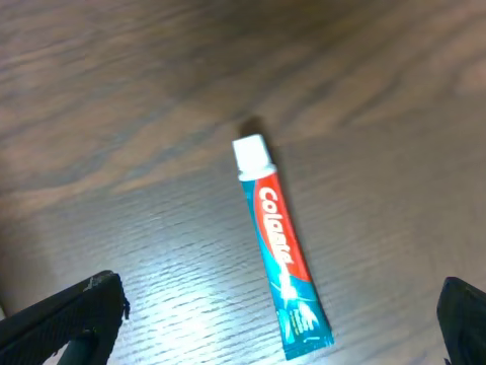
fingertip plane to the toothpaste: 0.08 m
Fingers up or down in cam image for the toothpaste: Down
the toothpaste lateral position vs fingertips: Right: 0.02 m
